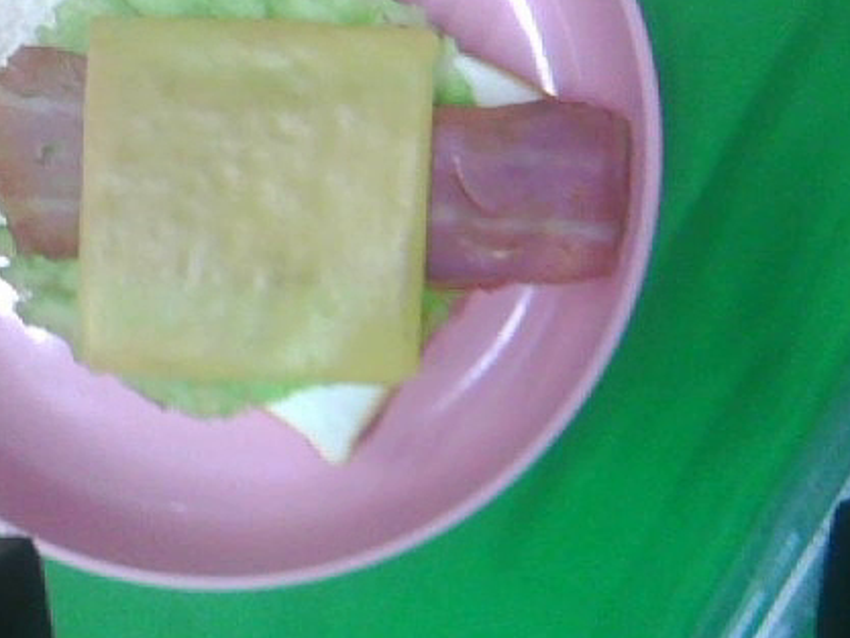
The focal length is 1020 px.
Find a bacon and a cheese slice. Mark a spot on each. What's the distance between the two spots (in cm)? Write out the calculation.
Bacon: at (530, 176), depth ≈ 24.7 cm
Cheese slice: at (255, 206), depth ≈ 23.8 cm
Difference in the image plane ≈ 6.6 cm
Depth difference = 24.7 - 23.8 = 0.9 cm
Total distance = sqrt(difference in the image plane^2 + depth difference^2) = sqrt(6.6^2 + 0.9^2) = 6.7 cm
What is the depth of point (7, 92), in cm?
23.5
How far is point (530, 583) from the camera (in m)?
0.290
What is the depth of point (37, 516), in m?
0.255
